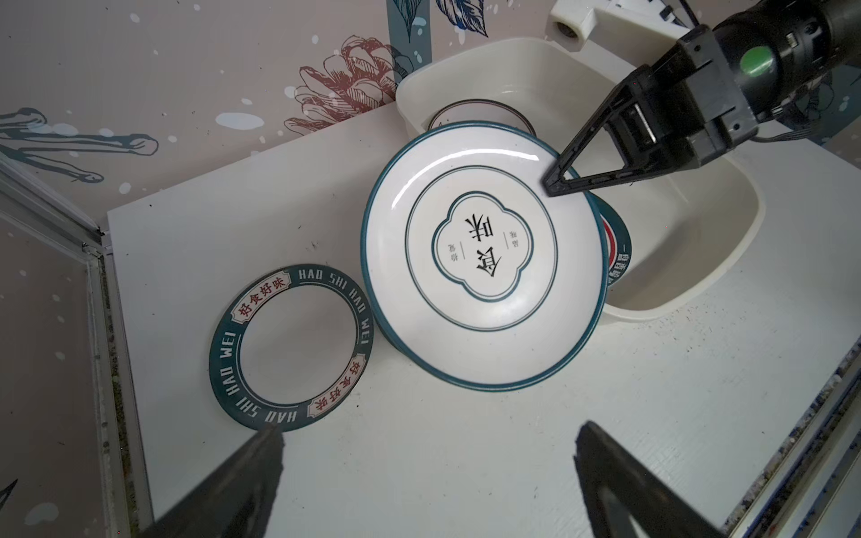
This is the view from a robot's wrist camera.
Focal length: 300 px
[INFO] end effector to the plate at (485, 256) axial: 138 mm.
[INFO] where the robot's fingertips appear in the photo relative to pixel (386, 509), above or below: Above.
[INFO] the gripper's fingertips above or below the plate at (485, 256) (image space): Below.
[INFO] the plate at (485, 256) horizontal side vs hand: Right.
